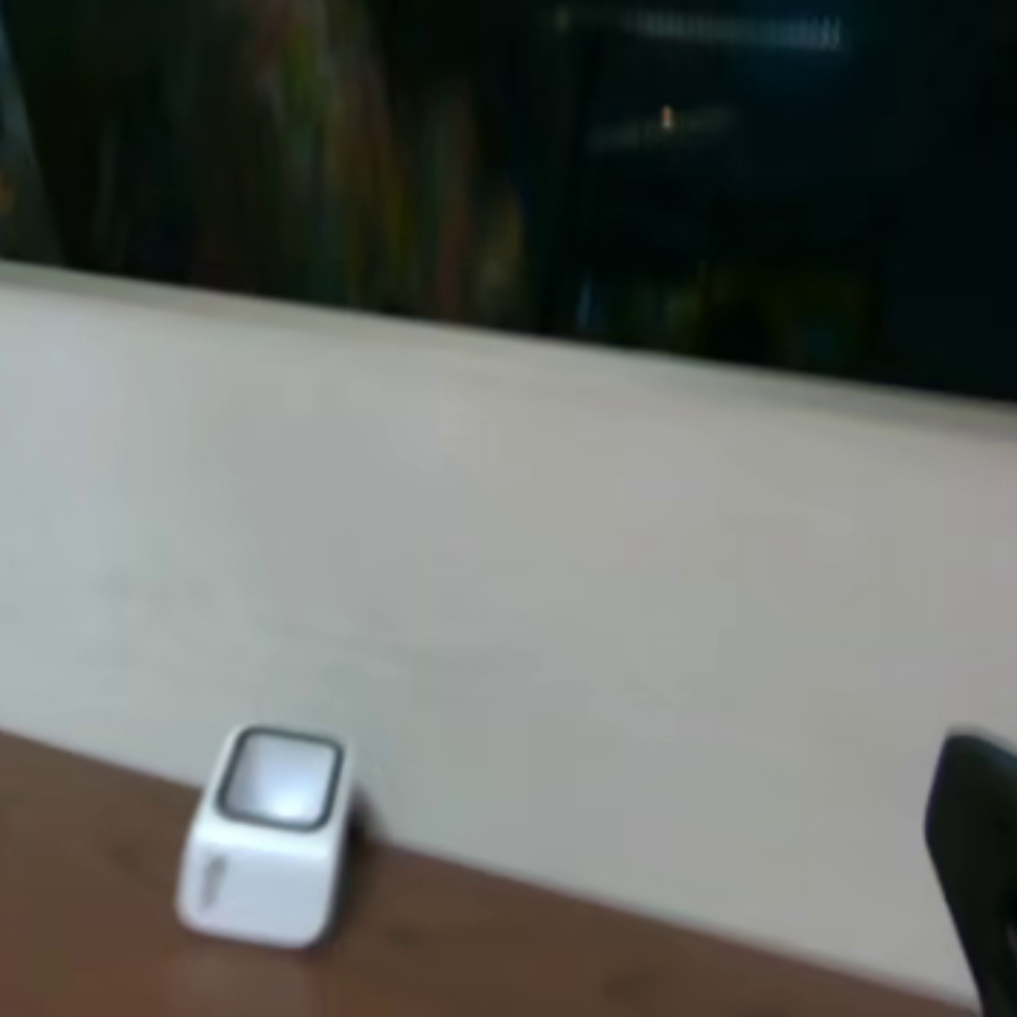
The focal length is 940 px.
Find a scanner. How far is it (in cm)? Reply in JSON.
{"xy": [265, 840], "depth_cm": 53.0}
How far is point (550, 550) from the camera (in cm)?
61.8
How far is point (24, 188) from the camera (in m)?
0.76
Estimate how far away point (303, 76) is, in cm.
69.0
